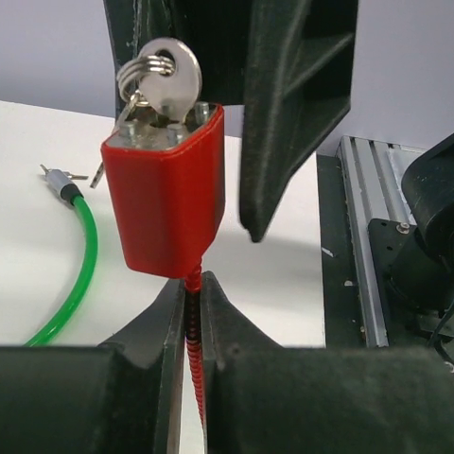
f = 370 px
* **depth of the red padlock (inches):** 2.9
